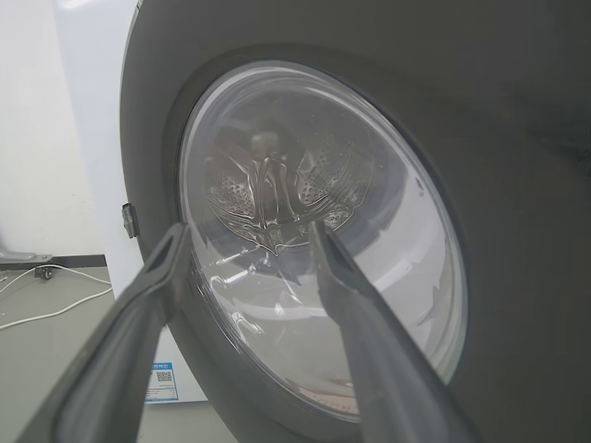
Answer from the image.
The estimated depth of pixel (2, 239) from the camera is 0.960 metres.
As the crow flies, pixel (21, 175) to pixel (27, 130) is 0.162 metres.
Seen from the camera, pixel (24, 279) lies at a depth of 0.973 metres.
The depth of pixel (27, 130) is 0.829 metres.
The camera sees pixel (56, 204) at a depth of 0.949 metres.
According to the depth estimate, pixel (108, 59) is 0.327 metres from the camera.
